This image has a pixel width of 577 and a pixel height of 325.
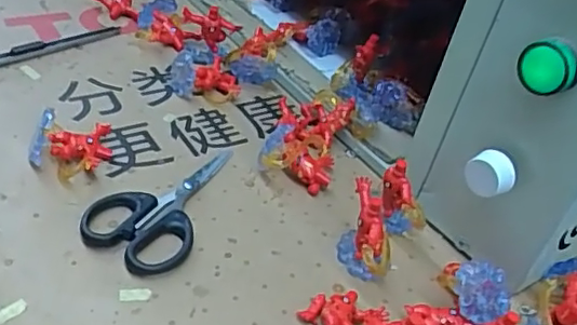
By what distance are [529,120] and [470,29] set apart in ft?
0.205

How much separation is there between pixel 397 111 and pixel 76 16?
0.305m

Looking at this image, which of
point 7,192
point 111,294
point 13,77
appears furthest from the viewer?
point 13,77

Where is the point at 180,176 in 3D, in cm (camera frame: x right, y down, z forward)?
(-7.3, 1.0, 42.4)

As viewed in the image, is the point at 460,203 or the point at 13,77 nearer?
the point at 460,203

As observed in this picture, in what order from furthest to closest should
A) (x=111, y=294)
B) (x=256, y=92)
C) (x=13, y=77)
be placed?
(x=256, y=92), (x=13, y=77), (x=111, y=294)

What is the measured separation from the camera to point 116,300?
1.102ft

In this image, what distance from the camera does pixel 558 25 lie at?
1.103 feet

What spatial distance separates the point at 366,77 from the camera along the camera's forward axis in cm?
53.2

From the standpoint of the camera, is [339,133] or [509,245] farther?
[339,133]

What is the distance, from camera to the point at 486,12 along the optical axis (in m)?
0.360

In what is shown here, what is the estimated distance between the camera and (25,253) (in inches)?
13.78

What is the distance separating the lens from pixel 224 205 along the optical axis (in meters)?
0.413

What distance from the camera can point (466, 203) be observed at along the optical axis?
41.5 cm

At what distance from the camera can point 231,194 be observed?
0.423 meters

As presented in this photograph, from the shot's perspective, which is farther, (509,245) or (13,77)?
(13,77)

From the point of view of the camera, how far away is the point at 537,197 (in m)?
0.377

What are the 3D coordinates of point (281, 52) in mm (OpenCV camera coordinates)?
(-6, -97, 553)

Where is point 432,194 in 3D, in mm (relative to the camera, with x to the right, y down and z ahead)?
(96, 22, 429)

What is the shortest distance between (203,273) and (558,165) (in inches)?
8.28

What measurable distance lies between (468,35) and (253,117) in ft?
0.612

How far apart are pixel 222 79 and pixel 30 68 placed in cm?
15.3

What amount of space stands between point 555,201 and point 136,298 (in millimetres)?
242
